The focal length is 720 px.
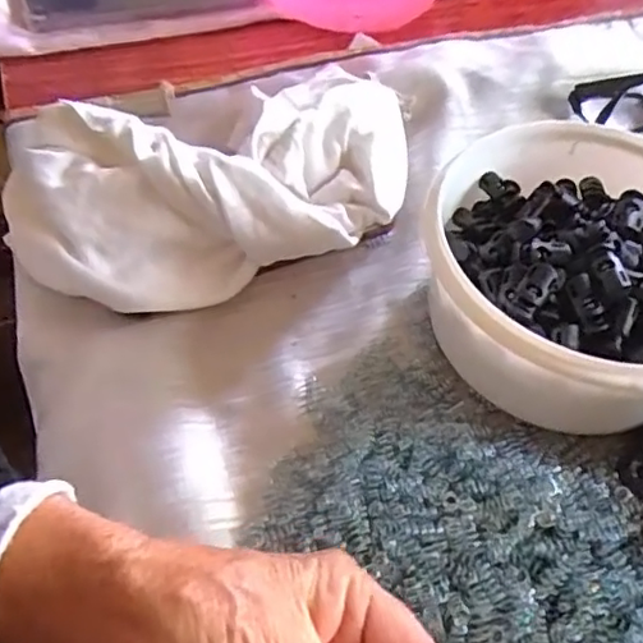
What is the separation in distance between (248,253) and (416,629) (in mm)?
205

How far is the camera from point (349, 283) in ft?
1.352

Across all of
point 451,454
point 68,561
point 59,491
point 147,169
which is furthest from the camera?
point 147,169

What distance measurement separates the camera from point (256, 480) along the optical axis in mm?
349

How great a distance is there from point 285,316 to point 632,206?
191mm

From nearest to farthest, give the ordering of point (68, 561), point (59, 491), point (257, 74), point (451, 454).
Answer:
point (68, 561) → point (59, 491) → point (451, 454) → point (257, 74)

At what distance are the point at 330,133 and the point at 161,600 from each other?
10.07 inches

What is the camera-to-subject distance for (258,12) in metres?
0.550

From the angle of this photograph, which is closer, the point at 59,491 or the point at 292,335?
the point at 59,491

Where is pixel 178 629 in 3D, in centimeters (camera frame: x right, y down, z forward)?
(-4.4, 9.6, 23.5)

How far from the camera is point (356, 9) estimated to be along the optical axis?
0.511 m

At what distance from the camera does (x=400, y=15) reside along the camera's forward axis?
0.523 meters

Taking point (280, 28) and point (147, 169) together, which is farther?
point (280, 28)

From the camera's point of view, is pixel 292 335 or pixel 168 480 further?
pixel 292 335

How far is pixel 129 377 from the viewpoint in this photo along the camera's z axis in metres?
0.384

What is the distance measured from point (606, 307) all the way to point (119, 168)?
0.256 m

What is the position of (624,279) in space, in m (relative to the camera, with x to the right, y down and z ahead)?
(0.136, -0.019, 0.311)

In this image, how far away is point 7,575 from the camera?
0.260 metres

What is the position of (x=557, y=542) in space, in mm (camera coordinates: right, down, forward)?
(101, 94, 303)

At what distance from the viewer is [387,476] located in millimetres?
332

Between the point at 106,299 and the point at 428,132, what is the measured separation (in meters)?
0.235

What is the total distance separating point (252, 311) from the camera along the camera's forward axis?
0.401m

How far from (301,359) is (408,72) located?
9.33 inches
